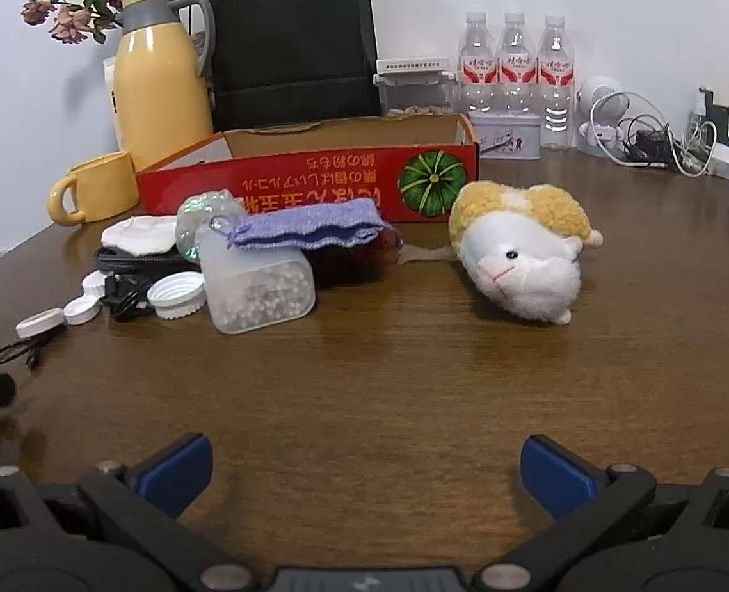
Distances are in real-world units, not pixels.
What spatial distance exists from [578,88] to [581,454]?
0.695 m

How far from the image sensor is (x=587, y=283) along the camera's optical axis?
29.8 centimetres

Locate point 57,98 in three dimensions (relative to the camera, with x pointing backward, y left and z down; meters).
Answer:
(-0.857, 0.701, -0.465)

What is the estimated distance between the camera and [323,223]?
280 millimetres

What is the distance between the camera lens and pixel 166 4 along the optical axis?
54.0cm

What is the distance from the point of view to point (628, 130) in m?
0.660

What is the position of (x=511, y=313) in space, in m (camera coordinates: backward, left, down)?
(-0.256, -0.081, 0.009)

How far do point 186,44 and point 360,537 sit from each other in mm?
662

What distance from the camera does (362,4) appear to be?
60.8 cm

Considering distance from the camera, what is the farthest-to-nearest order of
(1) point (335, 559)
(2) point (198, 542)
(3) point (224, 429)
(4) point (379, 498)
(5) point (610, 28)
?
1. (5) point (610, 28)
2. (3) point (224, 429)
3. (4) point (379, 498)
4. (1) point (335, 559)
5. (2) point (198, 542)

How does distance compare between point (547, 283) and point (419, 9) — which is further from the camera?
point (419, 9)

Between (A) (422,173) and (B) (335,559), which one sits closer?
(B) (335,559)

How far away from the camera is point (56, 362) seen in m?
0.266

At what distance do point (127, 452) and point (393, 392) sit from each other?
129mm

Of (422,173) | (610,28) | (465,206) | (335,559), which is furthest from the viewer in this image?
(610,28)

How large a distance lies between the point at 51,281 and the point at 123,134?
302 mm

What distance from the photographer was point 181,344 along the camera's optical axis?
0.271m

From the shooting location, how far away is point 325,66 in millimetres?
649

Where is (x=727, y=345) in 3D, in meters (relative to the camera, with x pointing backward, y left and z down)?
(-0.220, -0.214, 0.025)

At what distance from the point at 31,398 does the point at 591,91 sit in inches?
30.69

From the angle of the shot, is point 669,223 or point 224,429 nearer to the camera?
point 224,429

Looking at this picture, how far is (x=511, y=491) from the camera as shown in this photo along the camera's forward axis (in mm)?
161

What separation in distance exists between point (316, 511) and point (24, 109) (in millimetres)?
1218
